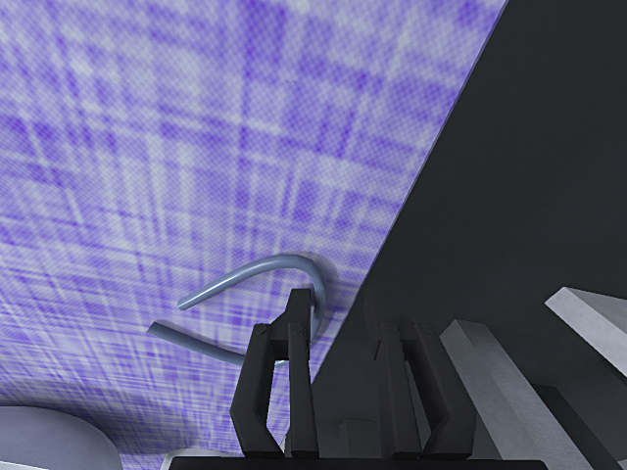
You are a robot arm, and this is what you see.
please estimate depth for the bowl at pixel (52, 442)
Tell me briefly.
Roughly 17.0 centimetres from the viewpoint.

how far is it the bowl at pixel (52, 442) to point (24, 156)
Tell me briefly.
~23.1 centimetres

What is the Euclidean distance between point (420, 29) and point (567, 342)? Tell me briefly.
Around 201.5 centimetres, point to point.

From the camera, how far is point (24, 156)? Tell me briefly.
It's about 8.1 centimetres away.

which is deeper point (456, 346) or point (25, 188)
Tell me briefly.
Probably point (456, 346).

